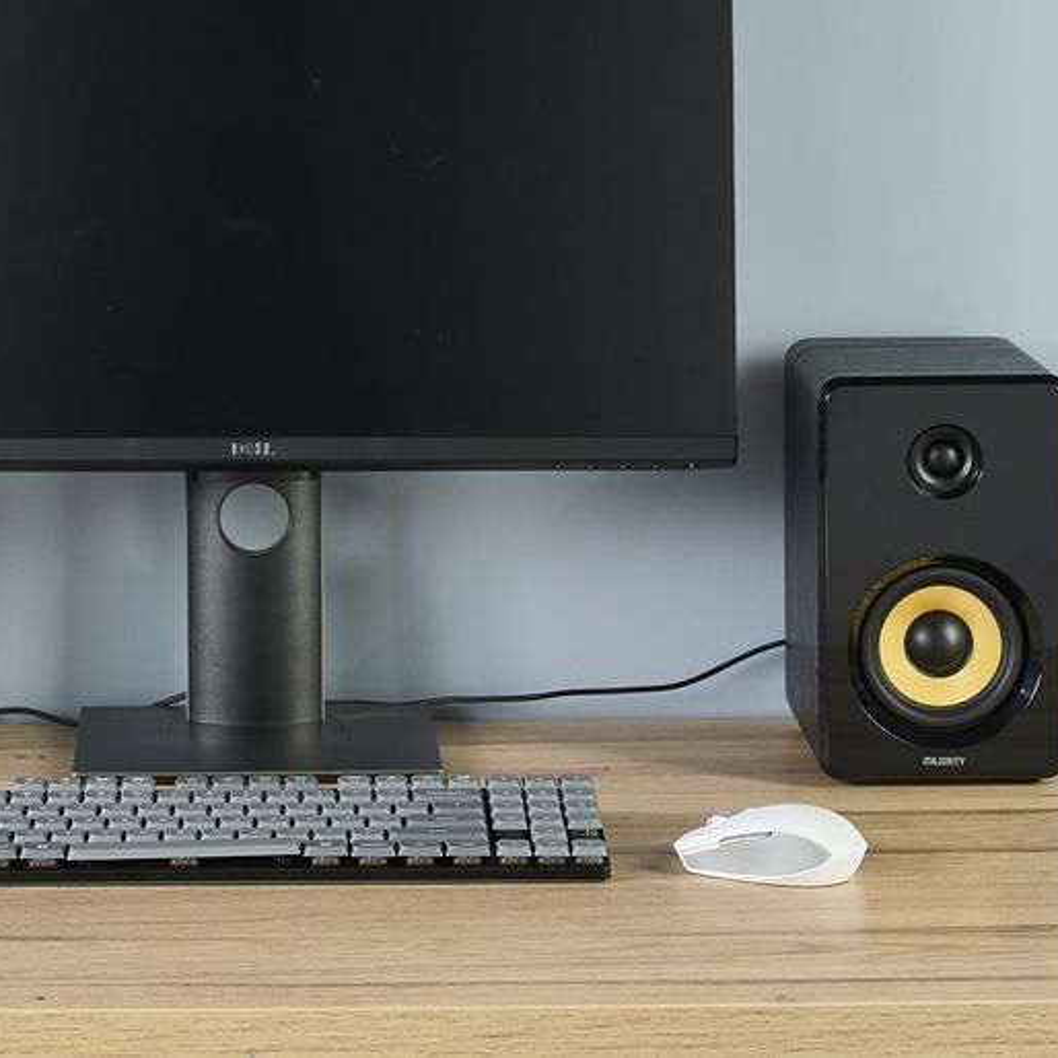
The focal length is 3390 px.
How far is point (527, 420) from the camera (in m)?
1.984
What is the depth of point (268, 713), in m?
2.039
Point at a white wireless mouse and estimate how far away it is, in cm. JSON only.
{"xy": [774, 847], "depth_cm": 180.9}
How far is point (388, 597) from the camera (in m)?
2.152
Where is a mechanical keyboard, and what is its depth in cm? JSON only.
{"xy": [264, 828], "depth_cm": 182.1}
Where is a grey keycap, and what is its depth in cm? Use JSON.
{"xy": [182, 851], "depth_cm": 179.7}
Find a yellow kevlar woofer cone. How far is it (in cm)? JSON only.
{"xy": [941, 649], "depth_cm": 196.6}
